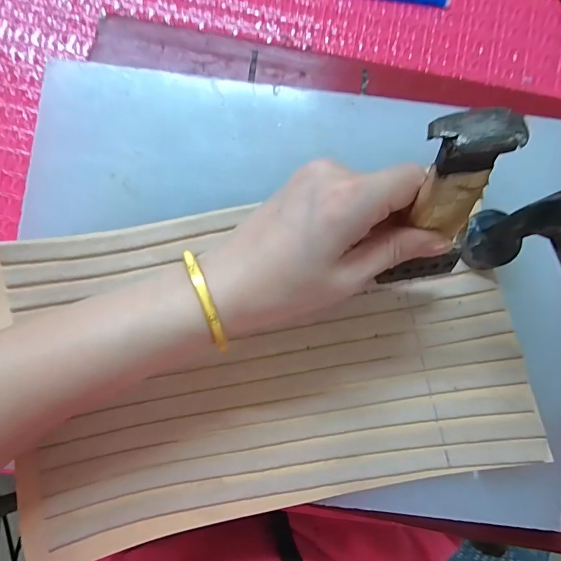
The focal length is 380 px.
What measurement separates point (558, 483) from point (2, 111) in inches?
18.09

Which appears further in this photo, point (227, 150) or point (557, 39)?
point (557, 39)

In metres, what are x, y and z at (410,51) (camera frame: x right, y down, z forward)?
(0.100, -0.177, 0.308)

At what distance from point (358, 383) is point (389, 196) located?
0.416 feet

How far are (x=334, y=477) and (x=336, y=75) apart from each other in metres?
0.272

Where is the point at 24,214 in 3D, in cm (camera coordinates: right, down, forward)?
(-16.2, -4.1, 23.2)

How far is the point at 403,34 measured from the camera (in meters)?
0.309

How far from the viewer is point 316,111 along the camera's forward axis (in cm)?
25.2

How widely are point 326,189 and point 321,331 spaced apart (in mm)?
109

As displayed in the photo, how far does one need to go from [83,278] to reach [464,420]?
0.246 meters

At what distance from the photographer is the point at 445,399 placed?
0.771 feet

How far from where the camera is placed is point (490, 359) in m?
0.234

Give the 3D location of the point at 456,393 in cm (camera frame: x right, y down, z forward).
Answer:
(10.7, 6.9, 23.5)

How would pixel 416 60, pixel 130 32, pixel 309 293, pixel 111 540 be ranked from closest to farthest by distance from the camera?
1. pixel 309 293
2. pixel 111 540
3. pixel 130 32
4. pixel 416 60

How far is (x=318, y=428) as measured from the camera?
23.2 cm

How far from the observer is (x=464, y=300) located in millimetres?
242

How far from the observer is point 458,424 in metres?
0.232

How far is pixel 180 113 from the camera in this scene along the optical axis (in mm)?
246

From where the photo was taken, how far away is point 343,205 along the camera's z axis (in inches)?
5.97

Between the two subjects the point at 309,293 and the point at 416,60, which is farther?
the point at 416,60

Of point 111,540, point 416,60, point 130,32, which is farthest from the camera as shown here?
point 416,60

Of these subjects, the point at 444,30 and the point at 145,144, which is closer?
the point at 145,144

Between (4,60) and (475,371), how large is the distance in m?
0.401
